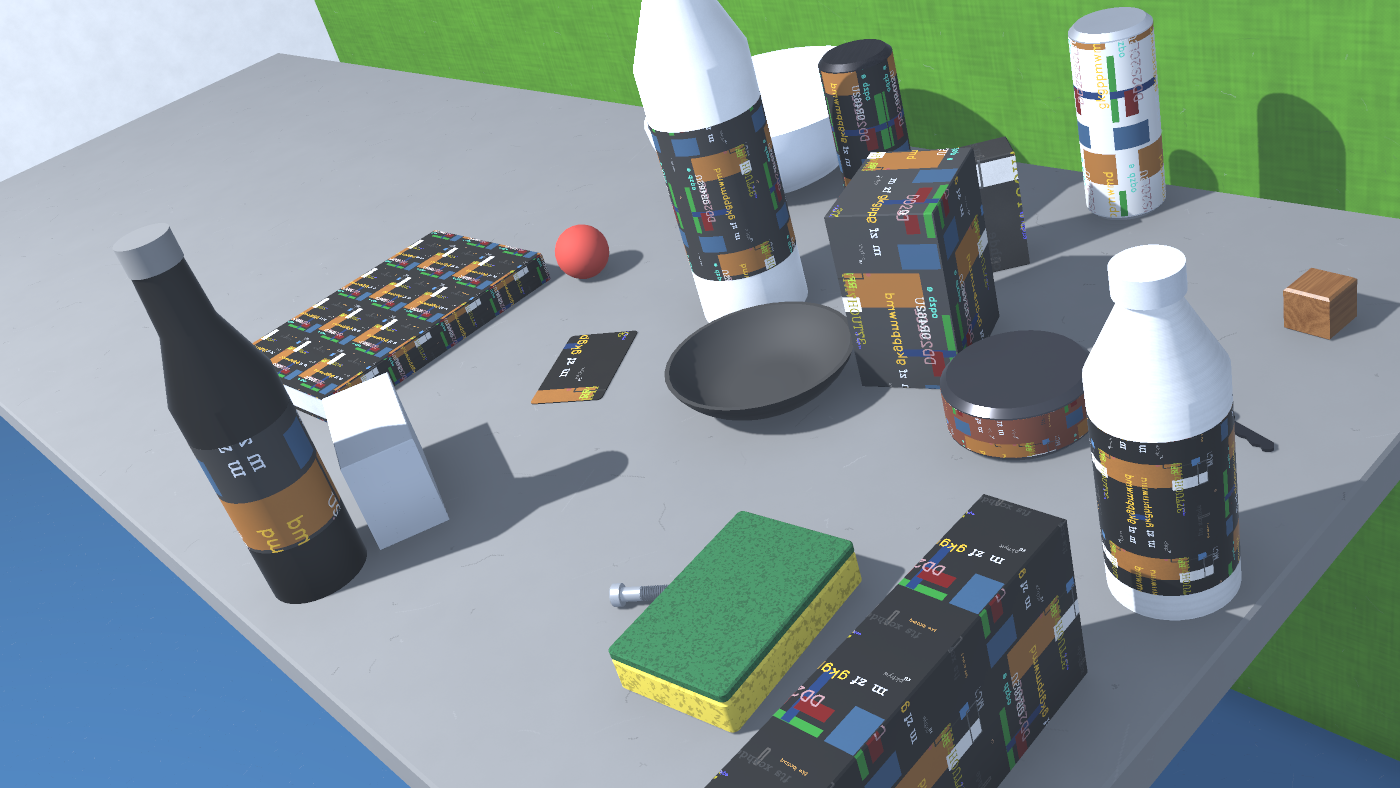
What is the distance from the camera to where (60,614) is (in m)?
1.969

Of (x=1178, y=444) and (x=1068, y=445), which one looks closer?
(x=1178, y=444)

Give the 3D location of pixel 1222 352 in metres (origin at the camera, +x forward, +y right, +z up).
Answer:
(0.542, 0.216, 0.017)

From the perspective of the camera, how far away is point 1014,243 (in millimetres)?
878

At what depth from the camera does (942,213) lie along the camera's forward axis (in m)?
0.735

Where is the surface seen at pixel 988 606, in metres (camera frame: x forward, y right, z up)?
(0.505, 0.111, -0.082)

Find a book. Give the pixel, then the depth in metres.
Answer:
(399, 315), 1.019 metres

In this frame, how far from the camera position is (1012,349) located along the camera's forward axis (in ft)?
2.441

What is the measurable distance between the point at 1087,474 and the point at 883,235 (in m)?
0.174

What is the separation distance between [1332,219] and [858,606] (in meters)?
0.431

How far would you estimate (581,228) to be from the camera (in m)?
1.022

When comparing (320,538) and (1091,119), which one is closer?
(320,538)

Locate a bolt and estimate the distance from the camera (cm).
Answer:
(633,593), 69.2 cm

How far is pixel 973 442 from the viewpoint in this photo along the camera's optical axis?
2.365 ft

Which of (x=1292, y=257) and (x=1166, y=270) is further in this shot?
(x=1292, y=257)

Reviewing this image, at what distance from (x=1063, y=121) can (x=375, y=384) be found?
1.974ft

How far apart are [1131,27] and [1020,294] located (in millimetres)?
181

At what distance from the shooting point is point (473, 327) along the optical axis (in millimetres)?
1015

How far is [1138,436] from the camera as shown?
0.543 m
